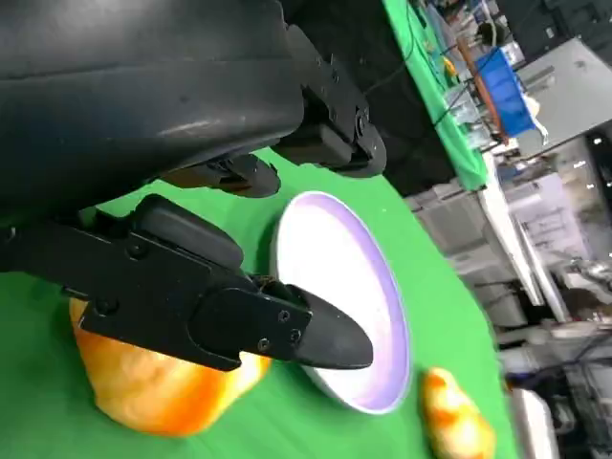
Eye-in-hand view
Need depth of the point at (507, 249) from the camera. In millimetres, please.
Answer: 1299 mm
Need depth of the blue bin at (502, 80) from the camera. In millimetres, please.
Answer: 998 mm
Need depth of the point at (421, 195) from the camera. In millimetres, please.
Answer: 1153 mm
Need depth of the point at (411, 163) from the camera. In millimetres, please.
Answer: 1080 mm
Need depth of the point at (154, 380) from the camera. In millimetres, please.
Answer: 144 mm
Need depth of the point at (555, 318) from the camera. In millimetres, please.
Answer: 2494 mm
